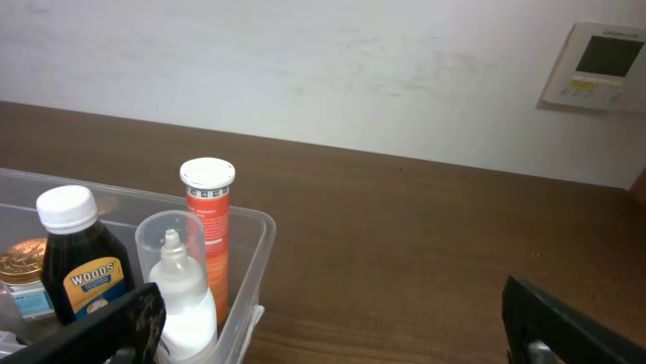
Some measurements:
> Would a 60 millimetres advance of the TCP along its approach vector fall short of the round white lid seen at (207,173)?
Yes
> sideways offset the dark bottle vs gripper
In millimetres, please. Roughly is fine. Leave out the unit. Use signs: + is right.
-164
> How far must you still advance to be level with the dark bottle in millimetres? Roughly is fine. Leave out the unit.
105
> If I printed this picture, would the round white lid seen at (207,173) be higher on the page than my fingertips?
Yes
